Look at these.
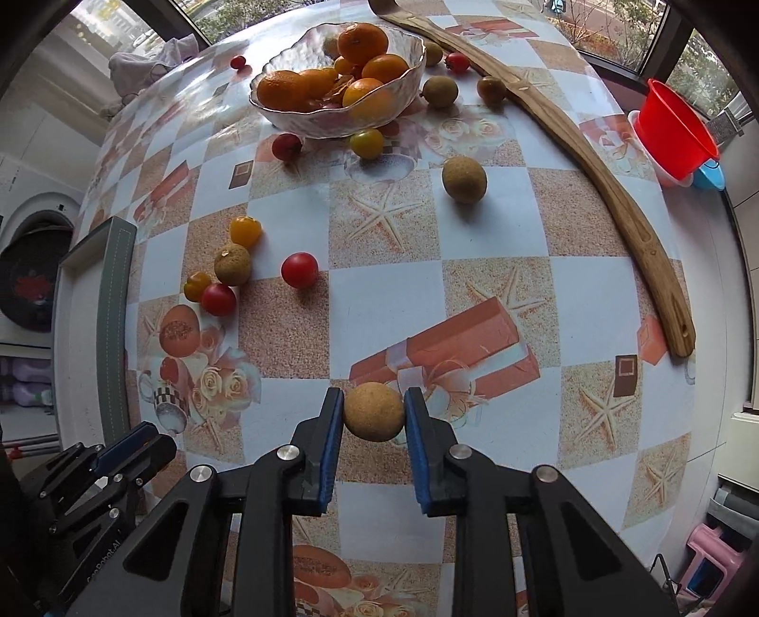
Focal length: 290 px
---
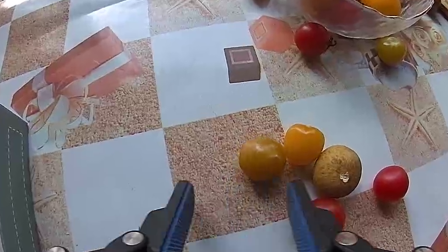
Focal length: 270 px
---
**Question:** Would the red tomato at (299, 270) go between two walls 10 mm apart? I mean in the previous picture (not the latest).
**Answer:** no

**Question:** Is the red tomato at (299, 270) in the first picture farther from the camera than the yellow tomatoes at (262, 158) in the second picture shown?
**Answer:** yes

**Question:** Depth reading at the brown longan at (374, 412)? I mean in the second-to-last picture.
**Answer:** approximately 107 mm

